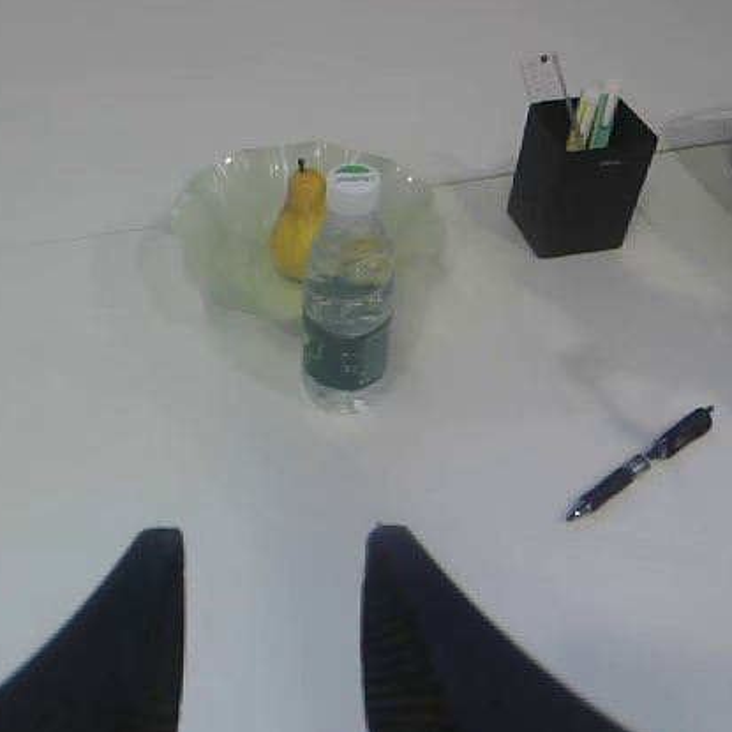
Sideways distance, fingertips to the bottle located at column 348, row 284 in centimetres? Round it. Write numbers in words. Five centimetres to the right.
how far is the bottle located at column 348, row 284 in front of gripper along the direction its pointing
(Unit: centimetres) Round it. Write numbers in words. Forty-one centimetres.
